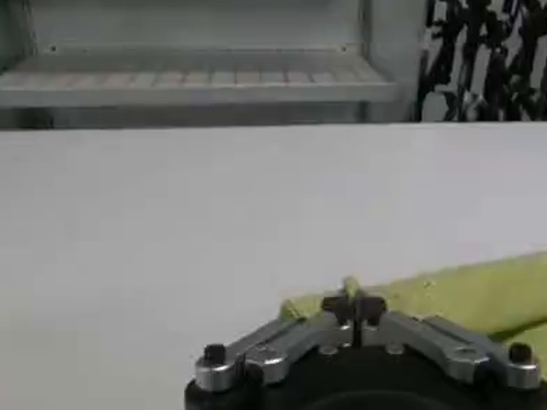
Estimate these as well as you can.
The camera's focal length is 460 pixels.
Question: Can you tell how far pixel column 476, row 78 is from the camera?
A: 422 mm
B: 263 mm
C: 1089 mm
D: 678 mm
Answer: C

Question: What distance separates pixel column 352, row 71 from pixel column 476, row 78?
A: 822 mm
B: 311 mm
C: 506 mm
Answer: B

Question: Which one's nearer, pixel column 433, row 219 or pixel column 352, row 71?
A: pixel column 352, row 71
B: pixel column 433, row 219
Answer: B

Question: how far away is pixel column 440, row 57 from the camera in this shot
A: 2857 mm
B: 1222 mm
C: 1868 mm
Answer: B

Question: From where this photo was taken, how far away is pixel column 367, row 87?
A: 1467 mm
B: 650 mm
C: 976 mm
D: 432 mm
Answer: C

